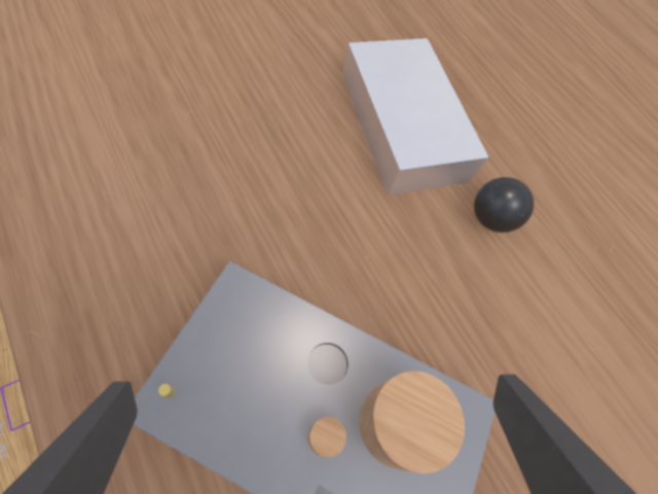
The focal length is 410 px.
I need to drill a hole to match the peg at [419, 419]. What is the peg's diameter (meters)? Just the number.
0.05
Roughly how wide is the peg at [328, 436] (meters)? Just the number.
0.02
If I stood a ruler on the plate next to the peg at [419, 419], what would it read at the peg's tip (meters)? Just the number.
0.03
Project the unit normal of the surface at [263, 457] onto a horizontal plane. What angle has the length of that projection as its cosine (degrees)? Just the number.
90
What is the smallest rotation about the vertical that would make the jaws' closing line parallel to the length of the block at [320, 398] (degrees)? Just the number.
28
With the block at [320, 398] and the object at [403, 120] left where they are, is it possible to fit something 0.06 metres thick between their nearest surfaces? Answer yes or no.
Yes
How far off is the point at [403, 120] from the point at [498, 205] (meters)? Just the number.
0.10
